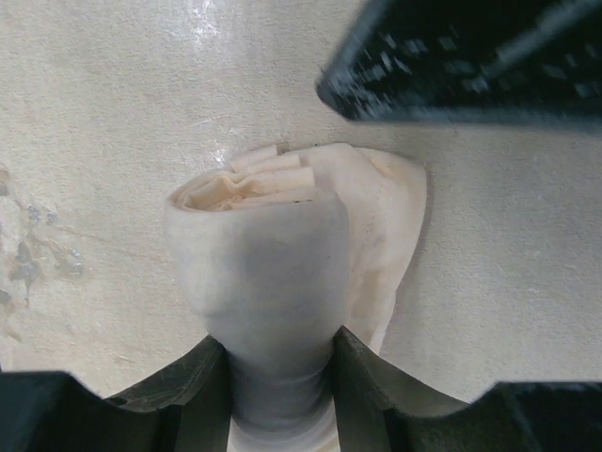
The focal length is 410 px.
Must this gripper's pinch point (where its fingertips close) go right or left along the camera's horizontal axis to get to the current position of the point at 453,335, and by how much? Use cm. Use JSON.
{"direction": "right", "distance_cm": 6.3}

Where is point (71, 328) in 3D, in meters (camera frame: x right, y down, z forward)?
(-0.103, 0.045, 0.178)

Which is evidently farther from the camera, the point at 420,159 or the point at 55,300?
the point at 55,300

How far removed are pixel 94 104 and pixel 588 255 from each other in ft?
0.592

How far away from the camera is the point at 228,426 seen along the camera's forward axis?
11.2cm

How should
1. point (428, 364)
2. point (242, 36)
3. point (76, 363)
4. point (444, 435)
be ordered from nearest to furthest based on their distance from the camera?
1. point (444, 435)
2. point (242, 36)
3. point (428, 364)
4. point (76, 363)

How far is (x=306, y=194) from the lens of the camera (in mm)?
129

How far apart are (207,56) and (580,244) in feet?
0.458

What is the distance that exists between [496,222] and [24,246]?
0.186m

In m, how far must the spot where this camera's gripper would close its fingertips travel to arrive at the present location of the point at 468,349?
0.069

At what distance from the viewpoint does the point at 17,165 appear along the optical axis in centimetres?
16.0

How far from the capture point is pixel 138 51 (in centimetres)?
14.1

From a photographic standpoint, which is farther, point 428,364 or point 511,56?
point 428,364

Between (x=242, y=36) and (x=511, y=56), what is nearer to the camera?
(x=511, y=56)

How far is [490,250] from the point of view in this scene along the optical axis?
0.141 meters

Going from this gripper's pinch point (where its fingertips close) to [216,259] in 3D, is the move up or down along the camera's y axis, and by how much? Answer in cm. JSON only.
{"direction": "up", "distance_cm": 2.9}

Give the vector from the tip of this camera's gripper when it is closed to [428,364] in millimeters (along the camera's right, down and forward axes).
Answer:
(55, 15, 10)

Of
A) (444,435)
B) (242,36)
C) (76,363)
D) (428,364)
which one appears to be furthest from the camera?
(76,363)

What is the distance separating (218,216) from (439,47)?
60 mm

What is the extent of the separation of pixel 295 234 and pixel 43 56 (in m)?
0.121

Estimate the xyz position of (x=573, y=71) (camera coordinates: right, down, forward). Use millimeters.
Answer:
(40, -23, 61)

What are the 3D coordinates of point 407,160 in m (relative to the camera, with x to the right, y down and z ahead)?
(0.035, -0.022, 0.137)

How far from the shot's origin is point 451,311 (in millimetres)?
149

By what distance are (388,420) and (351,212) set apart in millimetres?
80

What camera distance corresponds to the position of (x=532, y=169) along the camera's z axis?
0.434ft

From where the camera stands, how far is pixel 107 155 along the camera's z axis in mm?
153

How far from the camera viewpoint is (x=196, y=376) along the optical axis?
0.087 m
